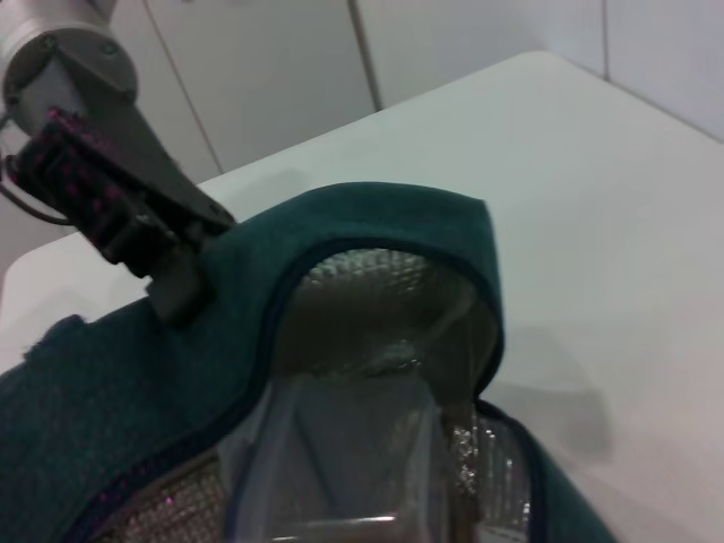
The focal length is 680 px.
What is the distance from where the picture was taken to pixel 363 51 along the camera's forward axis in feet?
4.760

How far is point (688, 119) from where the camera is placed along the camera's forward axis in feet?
1.762

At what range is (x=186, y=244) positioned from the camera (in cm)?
25.2

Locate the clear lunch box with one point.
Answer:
(341,454)

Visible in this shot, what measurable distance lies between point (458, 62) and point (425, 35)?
12.0 cm

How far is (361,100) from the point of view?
1515 mm

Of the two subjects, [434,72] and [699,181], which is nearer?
[699,181]

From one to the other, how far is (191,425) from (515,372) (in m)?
0.242

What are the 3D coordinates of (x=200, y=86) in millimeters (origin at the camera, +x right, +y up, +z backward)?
(-348, 387, -1422)

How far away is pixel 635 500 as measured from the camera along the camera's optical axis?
1.078ft

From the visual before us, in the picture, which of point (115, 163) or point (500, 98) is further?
point (500, 98)

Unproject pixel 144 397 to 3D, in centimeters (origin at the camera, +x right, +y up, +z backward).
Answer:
(-7.0, -3.8, -21.3)

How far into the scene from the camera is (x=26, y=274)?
639mm

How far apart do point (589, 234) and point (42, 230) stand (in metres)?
1.351

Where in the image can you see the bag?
(373, 226)

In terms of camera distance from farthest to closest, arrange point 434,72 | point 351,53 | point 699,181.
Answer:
point 351,53 > point 434,72 > point 699,181

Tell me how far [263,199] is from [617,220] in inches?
12.50

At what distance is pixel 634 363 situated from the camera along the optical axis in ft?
1.270

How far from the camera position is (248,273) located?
0.716 feet
